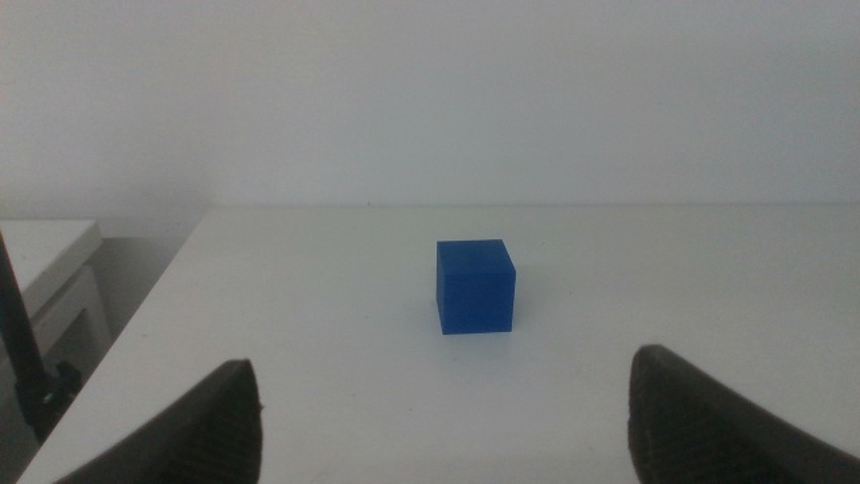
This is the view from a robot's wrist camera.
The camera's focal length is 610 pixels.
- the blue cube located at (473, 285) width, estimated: 2 inches.
